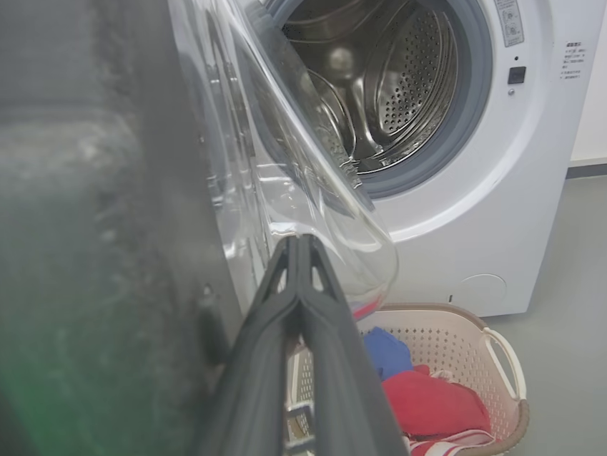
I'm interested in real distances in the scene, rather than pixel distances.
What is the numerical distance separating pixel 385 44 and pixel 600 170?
925 millimetres

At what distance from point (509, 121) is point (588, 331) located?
47.0cm

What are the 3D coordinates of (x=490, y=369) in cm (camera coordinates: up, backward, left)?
(-20.3, -49.3, -26.9)

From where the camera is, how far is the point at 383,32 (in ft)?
2.607

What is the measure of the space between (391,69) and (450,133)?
0.405m

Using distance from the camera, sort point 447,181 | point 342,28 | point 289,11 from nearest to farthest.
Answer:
point 289,11
point 447,181
point 342,28

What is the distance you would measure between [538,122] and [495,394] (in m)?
0.391

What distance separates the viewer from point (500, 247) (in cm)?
59.4

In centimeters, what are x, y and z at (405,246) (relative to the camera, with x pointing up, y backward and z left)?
(-3.1, -58.9, -17.2)

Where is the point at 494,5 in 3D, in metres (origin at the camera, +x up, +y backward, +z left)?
(0.285, -0.422, -0.244)

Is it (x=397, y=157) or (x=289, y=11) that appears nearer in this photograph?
(x=289, y=11)

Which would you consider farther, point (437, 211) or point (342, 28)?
point (342, 28)

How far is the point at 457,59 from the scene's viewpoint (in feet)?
1.574

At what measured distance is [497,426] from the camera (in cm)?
45.7

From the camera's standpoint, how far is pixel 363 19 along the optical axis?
0.783 m

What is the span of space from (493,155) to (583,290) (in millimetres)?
466

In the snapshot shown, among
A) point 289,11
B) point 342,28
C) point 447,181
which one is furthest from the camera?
point 342,28

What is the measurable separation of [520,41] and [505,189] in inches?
8.34

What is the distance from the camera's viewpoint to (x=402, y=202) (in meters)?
0.568

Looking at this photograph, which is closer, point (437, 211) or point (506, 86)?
point (506, 86)

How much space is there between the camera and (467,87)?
1.583ft

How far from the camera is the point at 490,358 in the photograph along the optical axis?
19.59 inches

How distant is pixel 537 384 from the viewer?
583 mm
